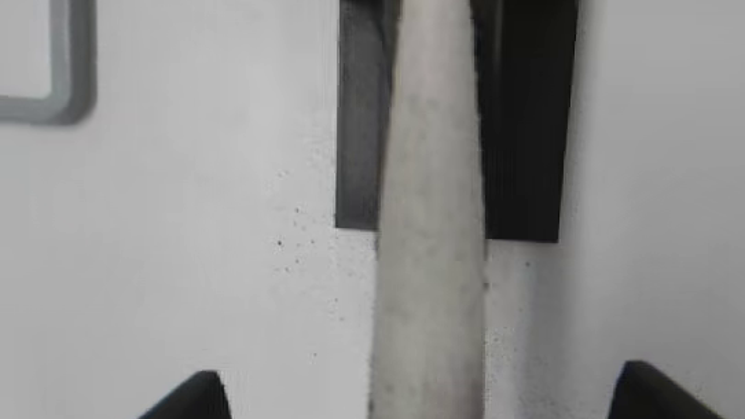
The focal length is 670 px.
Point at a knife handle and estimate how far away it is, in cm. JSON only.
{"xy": [426, 223], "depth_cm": 9.5}
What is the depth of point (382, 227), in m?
0.100
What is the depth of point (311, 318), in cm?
24.8
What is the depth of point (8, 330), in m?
0.255
